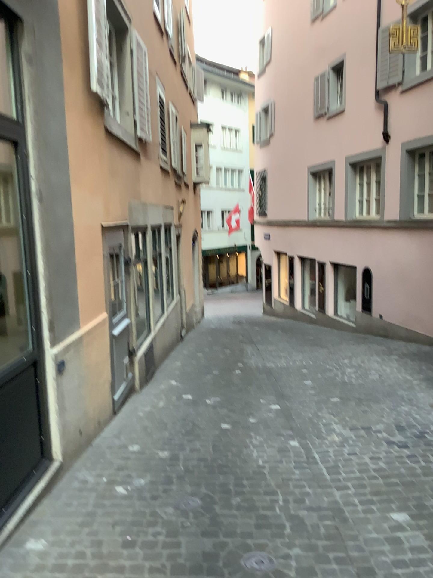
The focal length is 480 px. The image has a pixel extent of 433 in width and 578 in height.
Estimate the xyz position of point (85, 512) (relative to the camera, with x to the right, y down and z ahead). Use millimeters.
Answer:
(-831, 1419, 3023)

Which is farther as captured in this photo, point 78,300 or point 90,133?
point 90,133

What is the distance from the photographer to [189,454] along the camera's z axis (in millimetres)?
3996

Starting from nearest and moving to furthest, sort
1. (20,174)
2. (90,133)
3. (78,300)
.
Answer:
(20,174), (78,300), (90,133)

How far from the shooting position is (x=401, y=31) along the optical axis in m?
4.50

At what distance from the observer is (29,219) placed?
321 cm

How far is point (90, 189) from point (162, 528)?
2.88 meters

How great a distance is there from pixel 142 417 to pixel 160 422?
0.80 feet

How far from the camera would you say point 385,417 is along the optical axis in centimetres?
478

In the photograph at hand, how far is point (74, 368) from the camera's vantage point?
3920 millimetres

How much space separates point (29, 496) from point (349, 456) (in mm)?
2431

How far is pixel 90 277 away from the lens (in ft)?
14.2

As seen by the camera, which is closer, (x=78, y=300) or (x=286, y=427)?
(x=78, y=300)

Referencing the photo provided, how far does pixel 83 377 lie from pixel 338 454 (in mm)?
2239

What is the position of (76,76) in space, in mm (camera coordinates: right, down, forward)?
(-1206, -1803, 4109)

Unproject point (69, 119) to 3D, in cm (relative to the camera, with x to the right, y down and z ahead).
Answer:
(-120, -136, 390)

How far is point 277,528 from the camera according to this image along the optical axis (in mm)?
2854

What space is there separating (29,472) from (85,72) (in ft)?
11.0

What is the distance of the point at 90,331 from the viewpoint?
4289mm

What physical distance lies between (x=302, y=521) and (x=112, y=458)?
1.67 meters

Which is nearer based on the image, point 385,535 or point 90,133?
point 385,535

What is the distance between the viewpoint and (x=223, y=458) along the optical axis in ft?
12.8

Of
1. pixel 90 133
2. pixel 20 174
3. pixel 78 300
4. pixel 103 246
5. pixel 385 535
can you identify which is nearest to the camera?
pixel 385 535
